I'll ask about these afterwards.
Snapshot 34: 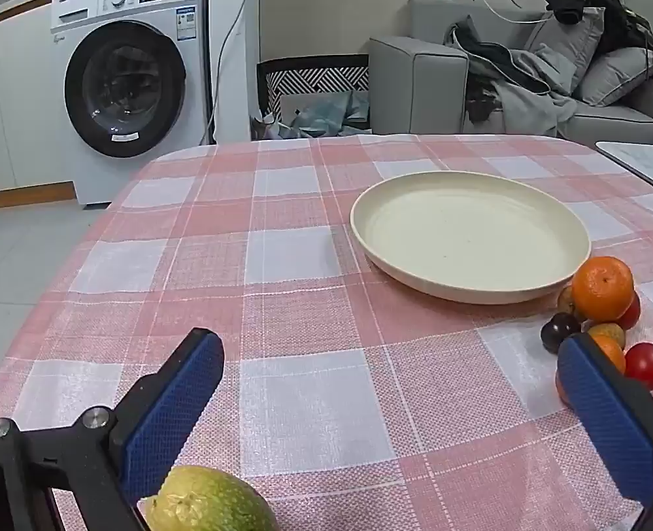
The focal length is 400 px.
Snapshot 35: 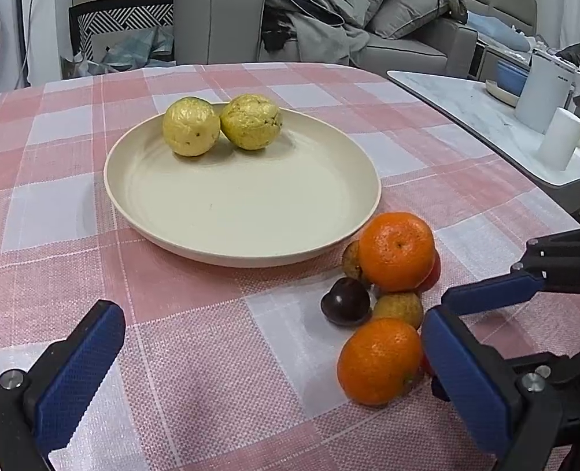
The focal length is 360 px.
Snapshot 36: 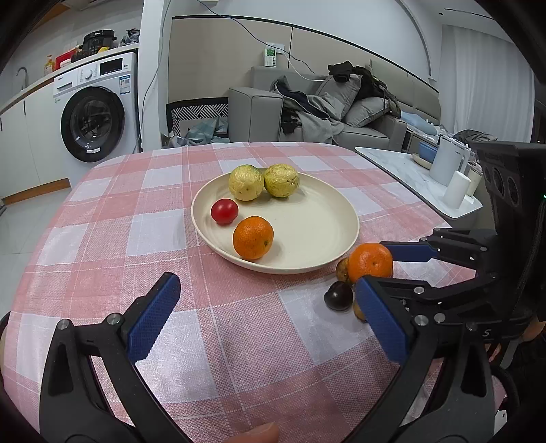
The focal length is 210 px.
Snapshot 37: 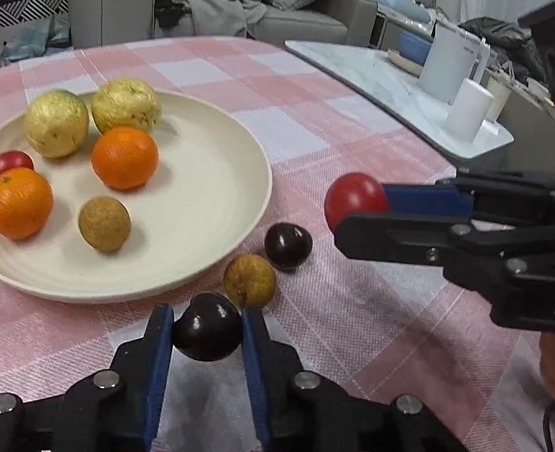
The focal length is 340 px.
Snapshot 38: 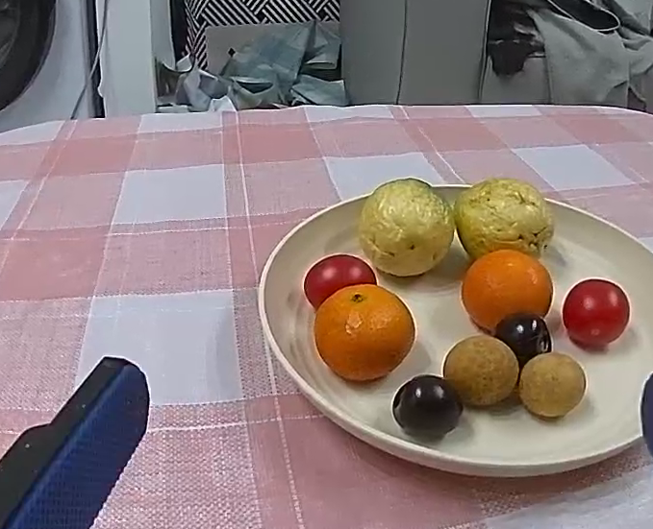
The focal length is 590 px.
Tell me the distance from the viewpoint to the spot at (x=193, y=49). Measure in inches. It's 84.4in away.
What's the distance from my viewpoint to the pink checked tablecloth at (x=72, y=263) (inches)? Roughly 14.1in from the viewpoint.
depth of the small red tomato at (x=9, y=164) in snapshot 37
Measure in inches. Approximately 7.1in.
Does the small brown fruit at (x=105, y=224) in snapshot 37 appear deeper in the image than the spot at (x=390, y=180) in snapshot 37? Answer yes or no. no
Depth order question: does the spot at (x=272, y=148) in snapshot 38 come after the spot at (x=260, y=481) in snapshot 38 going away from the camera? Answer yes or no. yes
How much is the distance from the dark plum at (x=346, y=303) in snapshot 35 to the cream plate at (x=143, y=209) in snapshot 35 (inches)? roughly 6.5in
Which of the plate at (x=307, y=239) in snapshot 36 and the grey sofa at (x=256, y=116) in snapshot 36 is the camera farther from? The grey sofa, I'd say.
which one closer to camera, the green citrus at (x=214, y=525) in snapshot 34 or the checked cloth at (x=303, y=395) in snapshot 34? The green citrus.
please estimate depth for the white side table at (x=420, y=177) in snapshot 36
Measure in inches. Close to 34.1in.
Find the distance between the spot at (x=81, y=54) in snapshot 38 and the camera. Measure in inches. It's 54.5in away.
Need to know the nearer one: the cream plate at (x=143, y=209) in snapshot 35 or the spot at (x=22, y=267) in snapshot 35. The spot at (x=22, y=267) in snapshot 35 sits closer.
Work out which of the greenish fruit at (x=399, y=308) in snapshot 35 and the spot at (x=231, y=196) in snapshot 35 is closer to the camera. The greenish fruit at (x=399, y=308) in snapshot 35 is nearer.
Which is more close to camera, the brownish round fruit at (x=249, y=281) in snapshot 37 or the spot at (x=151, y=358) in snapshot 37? Closer: the spot at (x=151, y=358) in snapshot 37
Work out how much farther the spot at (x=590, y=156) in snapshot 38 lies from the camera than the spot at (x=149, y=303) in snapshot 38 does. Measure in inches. The spot at (x=590, y=156) in snapshot 38 is 6.8in farther back.
